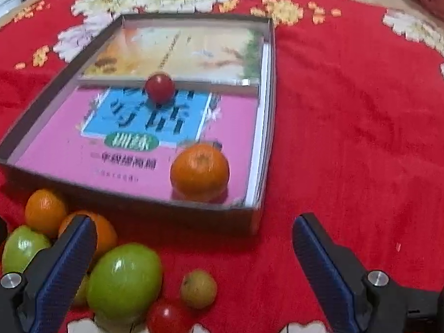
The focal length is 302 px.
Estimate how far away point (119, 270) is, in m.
0.160
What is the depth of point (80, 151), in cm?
25.9
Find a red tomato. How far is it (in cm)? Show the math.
Pixel: (159, 87)
Edge pixels: (149, 77), (171, 99)
Size in the image = sqrt((171 - 149)^2 + (99 - 77)^2) = 31 px
Actual size ≈ 3.1 cm
Depth = focal length * actual size / size in the image = 302 * 3.1 / 31 = 30.2 cm
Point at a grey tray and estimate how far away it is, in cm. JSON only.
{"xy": [130, 197], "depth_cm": 18.4}
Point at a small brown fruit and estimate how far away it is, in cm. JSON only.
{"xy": [198, 289], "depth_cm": 15.9}
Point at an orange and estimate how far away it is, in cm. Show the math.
Pixel: (200, 172)
Edge pixels: (170, 170), (230, 173)
Size in the image = sqrt((230 - 170)^2 + (173 - 170)^2) = 60 px
Actual size ≈ 4.0 cm
Depth = focal length * actual size / size in the image = 302 * 4.0 / 60 = 20.1 cm
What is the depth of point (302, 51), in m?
0.345
